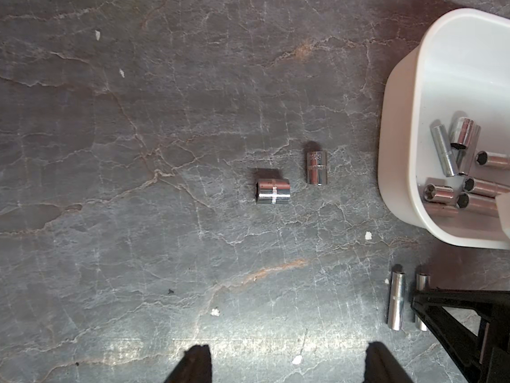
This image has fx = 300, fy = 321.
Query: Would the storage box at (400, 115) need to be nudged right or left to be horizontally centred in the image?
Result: left
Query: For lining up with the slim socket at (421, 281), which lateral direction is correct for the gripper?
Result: right
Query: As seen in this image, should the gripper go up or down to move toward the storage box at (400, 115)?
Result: up
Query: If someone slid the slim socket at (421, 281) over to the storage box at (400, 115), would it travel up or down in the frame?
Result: up
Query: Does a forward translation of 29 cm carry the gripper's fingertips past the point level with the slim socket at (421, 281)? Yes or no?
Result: yes
